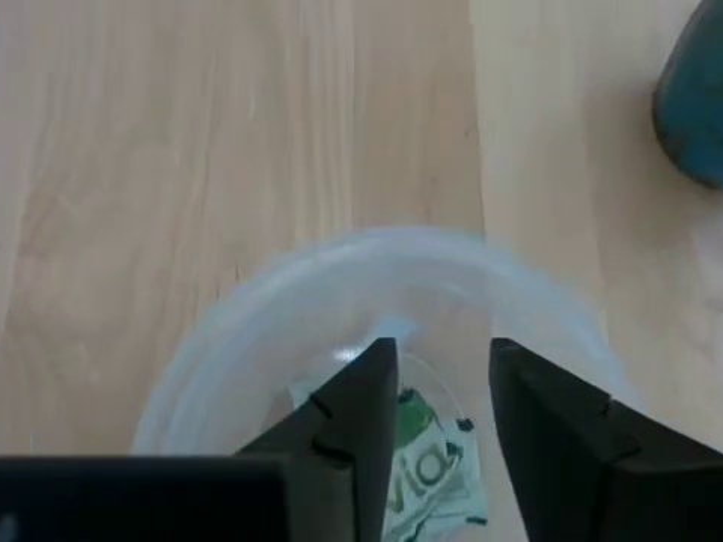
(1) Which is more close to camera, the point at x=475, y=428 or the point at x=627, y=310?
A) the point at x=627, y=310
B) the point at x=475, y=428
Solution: B
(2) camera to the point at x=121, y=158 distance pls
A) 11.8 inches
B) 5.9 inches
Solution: B
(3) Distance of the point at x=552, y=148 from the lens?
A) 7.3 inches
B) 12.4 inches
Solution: A
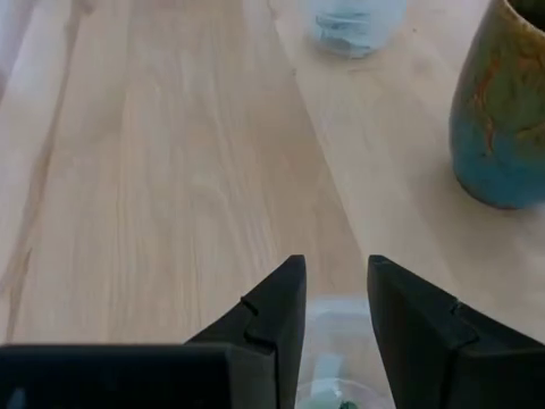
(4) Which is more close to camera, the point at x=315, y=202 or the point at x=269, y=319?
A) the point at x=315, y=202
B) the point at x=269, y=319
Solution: B
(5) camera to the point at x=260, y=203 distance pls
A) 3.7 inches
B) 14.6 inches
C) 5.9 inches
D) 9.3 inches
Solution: D
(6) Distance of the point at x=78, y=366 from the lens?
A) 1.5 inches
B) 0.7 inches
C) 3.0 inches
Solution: A
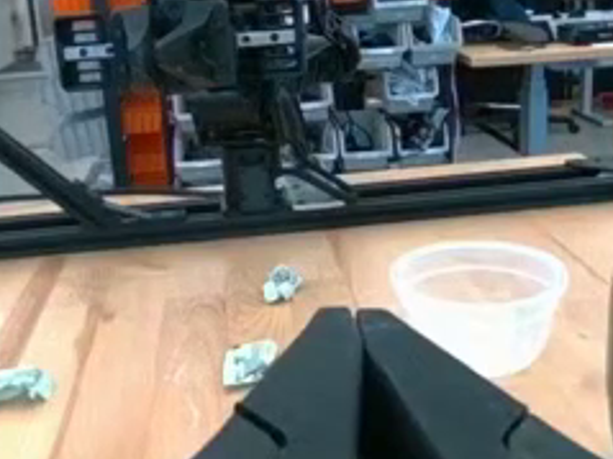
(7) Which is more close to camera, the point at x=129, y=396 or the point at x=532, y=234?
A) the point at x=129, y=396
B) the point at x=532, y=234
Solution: A
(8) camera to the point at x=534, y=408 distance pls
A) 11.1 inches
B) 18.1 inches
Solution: B
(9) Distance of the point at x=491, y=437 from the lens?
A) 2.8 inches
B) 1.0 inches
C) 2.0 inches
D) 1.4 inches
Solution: A
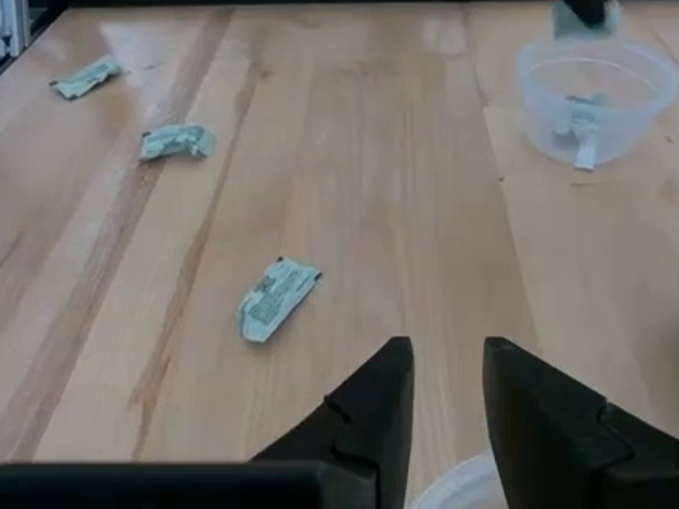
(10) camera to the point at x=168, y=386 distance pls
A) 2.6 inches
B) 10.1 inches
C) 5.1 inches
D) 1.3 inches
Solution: B
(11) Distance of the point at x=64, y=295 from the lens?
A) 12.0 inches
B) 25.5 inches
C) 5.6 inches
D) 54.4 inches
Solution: A
